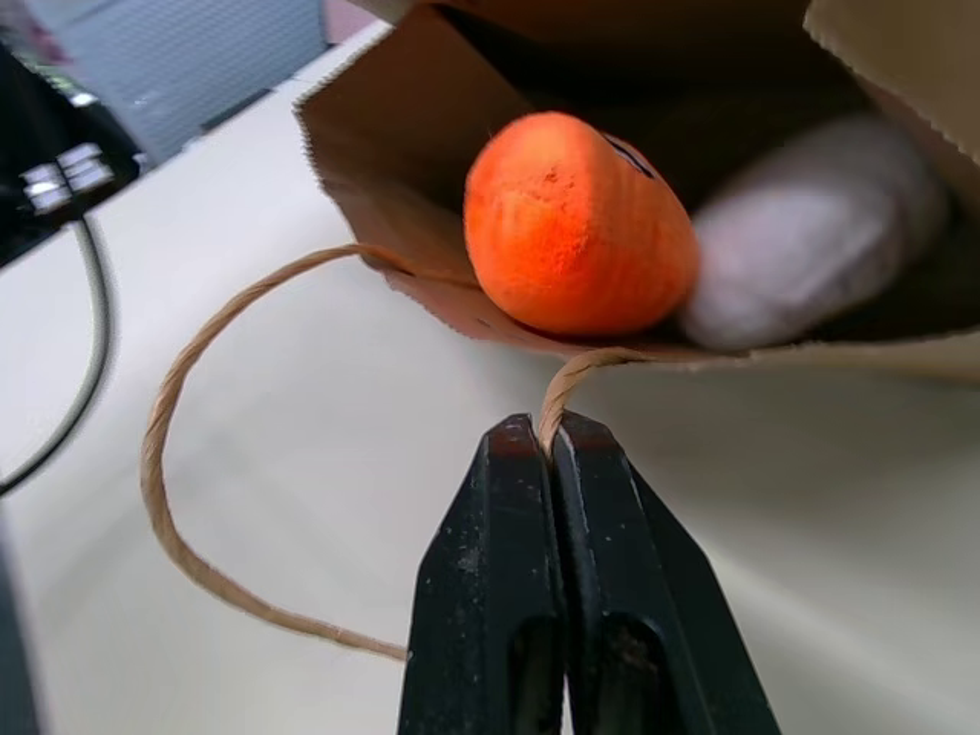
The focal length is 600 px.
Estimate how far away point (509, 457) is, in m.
0.08
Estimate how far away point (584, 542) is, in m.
0.07
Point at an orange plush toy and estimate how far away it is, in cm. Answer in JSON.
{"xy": [579, 238], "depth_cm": 14.0}
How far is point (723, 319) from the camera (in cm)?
16.9
